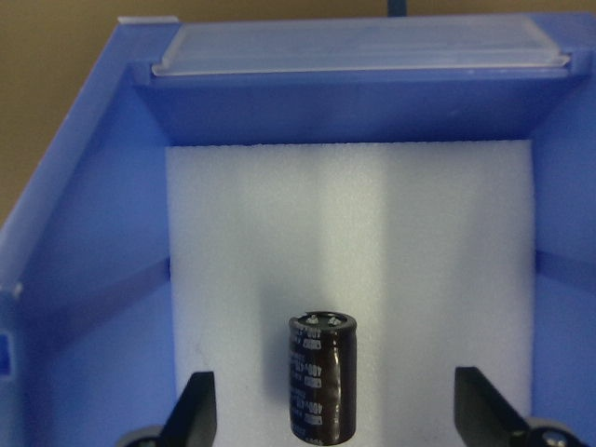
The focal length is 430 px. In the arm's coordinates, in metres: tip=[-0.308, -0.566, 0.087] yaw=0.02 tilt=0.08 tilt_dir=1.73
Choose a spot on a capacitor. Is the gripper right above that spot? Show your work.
Capacitor: pixel (321, 335)
Spot straight below the gripper: (328, 351)
Gap right in the picture ≈ -0.003 m
Gap up in the picture ≈ 0.007 m
Picture right, in the arm's axes = (cos(yaw), sin(yaw)) = (cos(0.02), sin(0.02)) = (1.000, 0.020)
Picture up, in the arm's axes = (-sin(yaw), cos(yaw)) = (-0.020, 1.000)
Move = gap right × picture right + gap up × picture up = -0.003 × (1.000, 0.020) + 0.007 × (-0.020, 1.000) = (-0.003, 0.007) m
Goal = tip + move = (-0.308, -0.566) + (-0.003, 0.007) = (-0.311, -0.559) m
Length of the move = √((-0.003)² + 0.007²) = 0.008 m
Lined up (within 0.02 m)? 0.008 < 0.02, so yes
